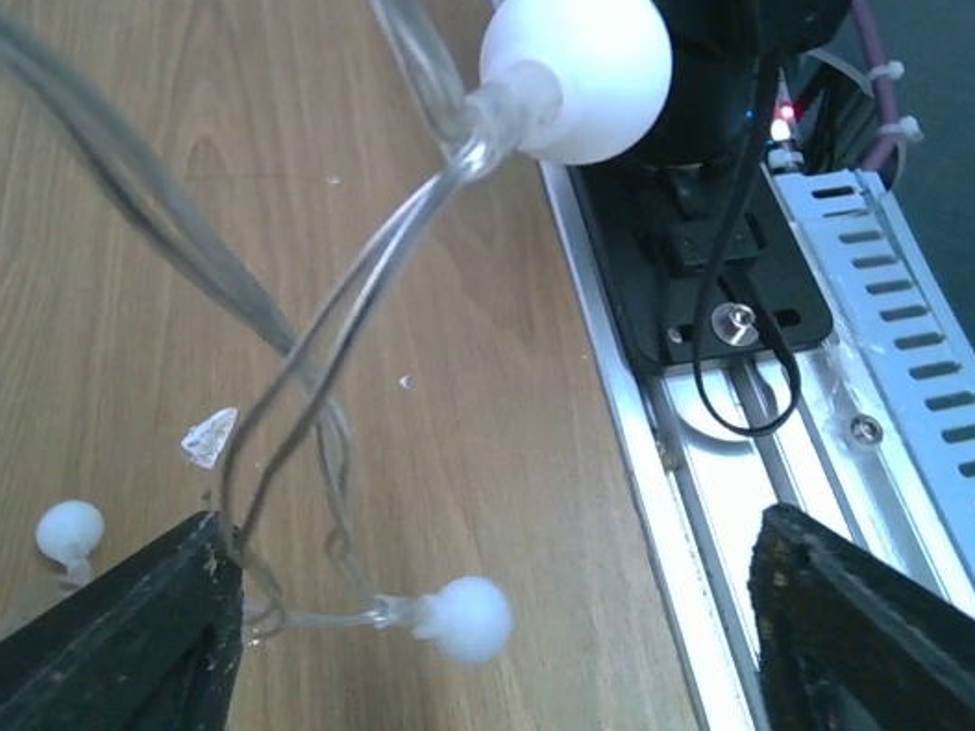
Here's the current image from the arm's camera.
### Dragging a cursor across the photo from the right edge to the left edge, which would it pass first, the white bulb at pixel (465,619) or the white ball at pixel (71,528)?
A. the white ball B. the white bulb
B.

### Which way does the white ball travel if it's shoved inward, toward the photo's middle, right or left?
A. right B. left
A.

